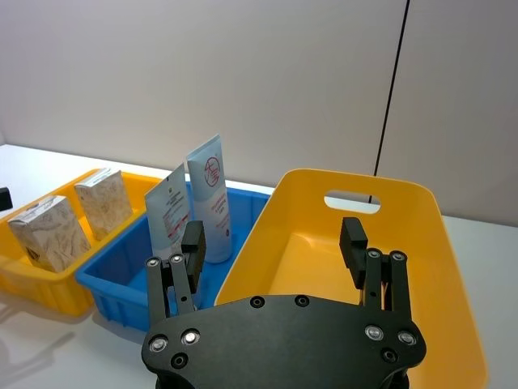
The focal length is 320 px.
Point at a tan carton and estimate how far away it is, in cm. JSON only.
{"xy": [104, 202], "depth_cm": 46.7}
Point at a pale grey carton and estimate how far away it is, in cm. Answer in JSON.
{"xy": [50, 234], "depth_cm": 37.5}
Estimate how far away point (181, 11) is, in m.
0.535
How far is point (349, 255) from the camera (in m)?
0.170
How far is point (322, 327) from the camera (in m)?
0.110
